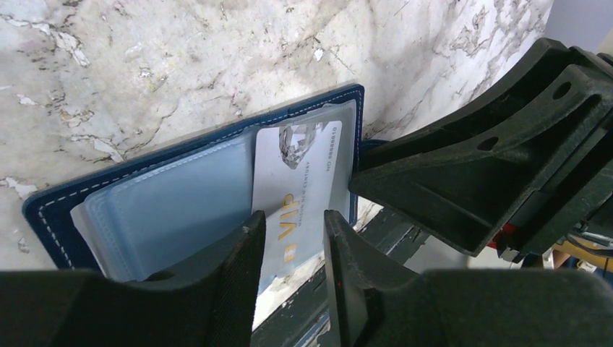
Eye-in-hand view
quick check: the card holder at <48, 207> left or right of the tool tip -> left
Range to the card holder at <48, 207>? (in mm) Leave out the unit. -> 92
